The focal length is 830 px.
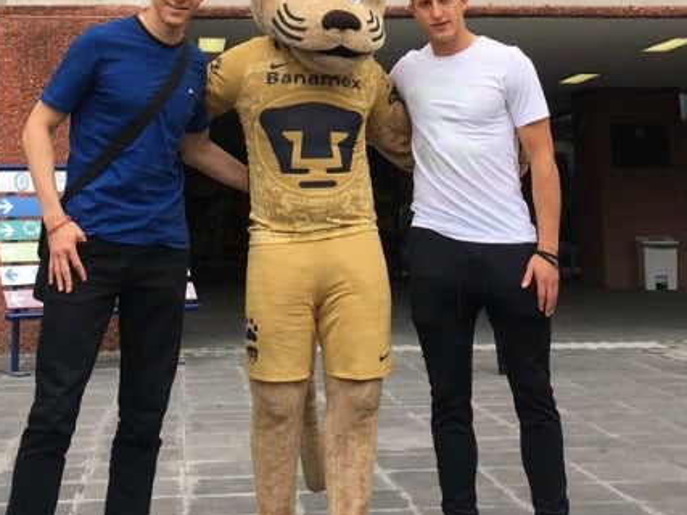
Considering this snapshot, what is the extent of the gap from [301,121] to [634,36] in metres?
8.21

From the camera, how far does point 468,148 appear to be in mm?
2627

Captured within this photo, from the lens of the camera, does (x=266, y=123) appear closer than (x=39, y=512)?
No

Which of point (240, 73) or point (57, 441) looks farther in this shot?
point (240, 73)

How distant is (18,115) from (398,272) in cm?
1166

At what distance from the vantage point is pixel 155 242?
2.34 meters

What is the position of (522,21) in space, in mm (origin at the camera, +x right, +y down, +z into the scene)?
(1803, -2389, 8567)

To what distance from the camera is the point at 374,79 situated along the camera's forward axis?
8.94ft

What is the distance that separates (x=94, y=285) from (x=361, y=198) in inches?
35.0

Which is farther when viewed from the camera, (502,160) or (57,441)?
(502,160)

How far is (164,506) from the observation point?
11.0ft

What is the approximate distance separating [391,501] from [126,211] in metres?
1.79

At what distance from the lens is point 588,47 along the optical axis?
10416 millimetres

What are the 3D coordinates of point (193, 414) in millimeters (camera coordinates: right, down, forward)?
(-934, 977, 5119)

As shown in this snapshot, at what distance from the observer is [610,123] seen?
579 inches

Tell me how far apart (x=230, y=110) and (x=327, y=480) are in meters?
1.25

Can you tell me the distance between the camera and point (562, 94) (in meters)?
14.8

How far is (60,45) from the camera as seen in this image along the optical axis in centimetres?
754

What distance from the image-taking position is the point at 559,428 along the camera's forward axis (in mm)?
2659

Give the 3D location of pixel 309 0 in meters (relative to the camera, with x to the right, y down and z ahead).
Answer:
(-0.10, -0.78, 2.55)

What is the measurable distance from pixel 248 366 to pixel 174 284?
40cm
